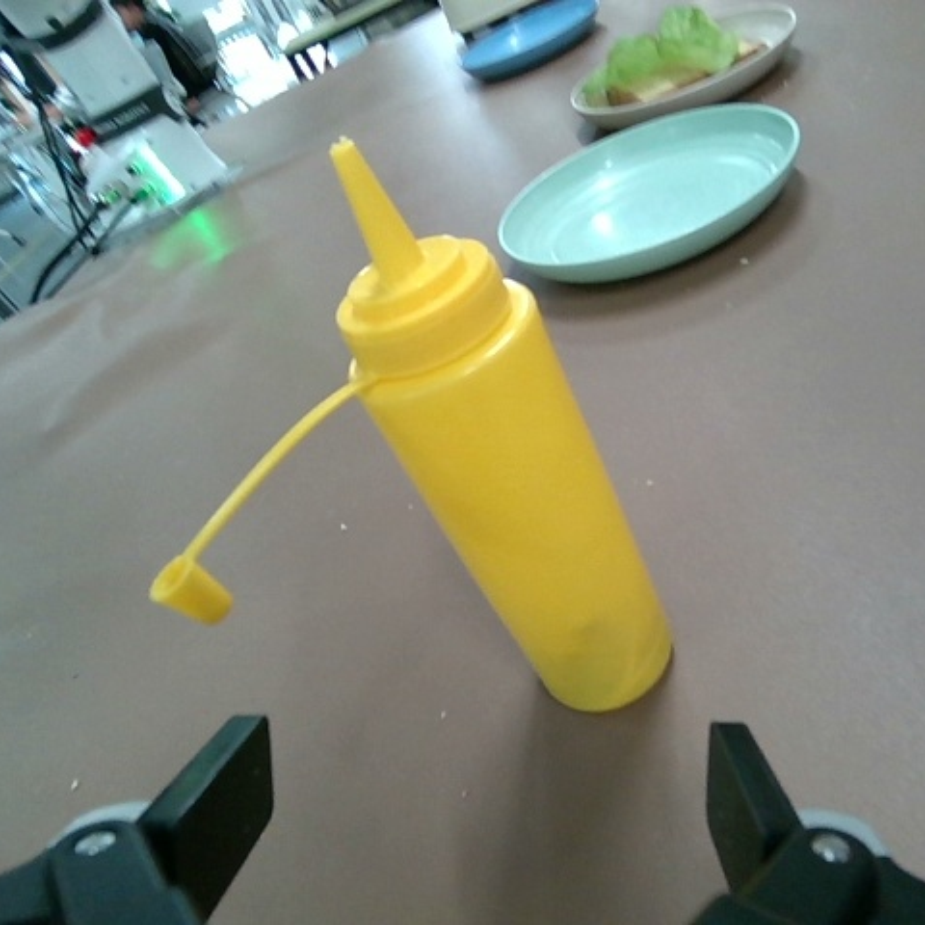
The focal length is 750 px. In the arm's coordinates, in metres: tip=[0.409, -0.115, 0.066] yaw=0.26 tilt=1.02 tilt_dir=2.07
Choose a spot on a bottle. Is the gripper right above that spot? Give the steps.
Bottle: at (457, 376)
Going straight down, the gripper lands at: (602, 858)
Error right in the image ≈ 0.017 m, ignoring height (the point only appears left of the landing spot because of the viewpoint)
Error up in the image ≈ 0.046 m
Image right, in the arm's axes = (cos(yaw), sin(yaw)) = (cos(0.26), sin(0.26)) = (0.966, 0.257)
Image up, in the arm's axes = (-sin(yaw), cos(yaw)) = (-0.257, 0.966)
Move = error right × image right + error up × image up = 0.017 × (0.966, 0.257) + 0.046 × (-0.257, 0.966) = (0.005, 0.049) m
Target = tip + move = (0.409, -0.115) + (0.005, 0.049) = (0.414, -0.066) m
Length of the move = √(0.005² + 0.049²) = 0.049 m
Lined up (within 0.02 m)? 0.049 ≥ 0.02, so no
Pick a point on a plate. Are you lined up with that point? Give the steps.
Plate: at (654, 193)
Going straight down, the gripper lands at: (602, 858)
Error right in the image ≈ 0.070 m
Error up in the image ≈ 0.415 m
Image right, in the arm's axes = (cos(yaw), sin(yaw)) = (cos(0.26), sin(0.26)) = (0.966, 0.257)
Image up, in the arm's axes = (-sin(yaw), cos(yaw)) = (-0.257, 0.966)
Move = error right × image right + error up × image up = 0.070 × (0.966, 0.257) + 0.415 × (-0.257, 0.966) = (-0.039, 0.419) m
Target = tip + move = (0.409, -0.115) + (-0.039, 0.419) = (0.370, 0.304) m
Length of the move = √((-0.039)² + 0.419²) = 0.421 m
Lined up (within 0.02 m)? 0.421 ≥ 0.02, so no
